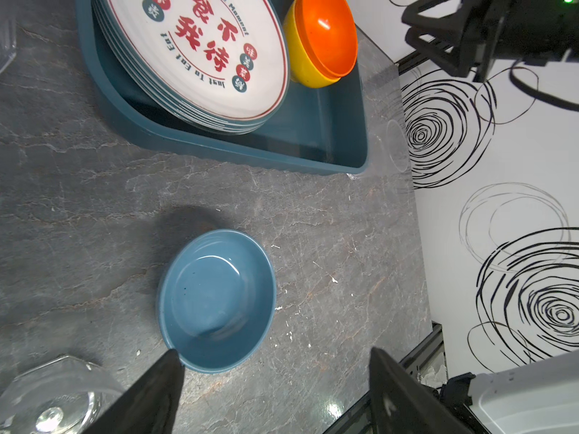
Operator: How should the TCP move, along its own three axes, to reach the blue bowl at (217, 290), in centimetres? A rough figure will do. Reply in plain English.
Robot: The TCP reaches the blue bowl at (217, 290) after a tool-frame translation of 6 centimetres left, 9 centimetres down and 14 centimetres forward.
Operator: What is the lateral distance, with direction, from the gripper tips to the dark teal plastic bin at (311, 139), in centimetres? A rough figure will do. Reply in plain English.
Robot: Centering the tool tip on the dark teal plastic bin at (311, 139) calls for a sideways translation of 6 centimetres right.
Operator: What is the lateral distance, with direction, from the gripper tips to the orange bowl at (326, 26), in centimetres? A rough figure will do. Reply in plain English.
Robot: Centering the tool tip on the orange bowl at (326, 26) calls for a sideways translation of 8 centimetres right.
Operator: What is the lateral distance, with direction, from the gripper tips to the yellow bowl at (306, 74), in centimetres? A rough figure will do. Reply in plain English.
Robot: Centering the tool tip on the yellow bowl at (306, 74) calls for a sideways translation of 5 centimetres right.
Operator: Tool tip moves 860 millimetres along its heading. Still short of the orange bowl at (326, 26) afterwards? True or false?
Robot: false
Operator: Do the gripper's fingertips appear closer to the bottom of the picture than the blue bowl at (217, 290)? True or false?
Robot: True.
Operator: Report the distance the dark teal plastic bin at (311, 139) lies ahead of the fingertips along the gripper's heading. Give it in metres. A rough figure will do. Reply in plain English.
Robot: In the pointing direction, the distance still to close between the jaws and the dark teal plastic bin at (311, 139) is 0.34 metres.
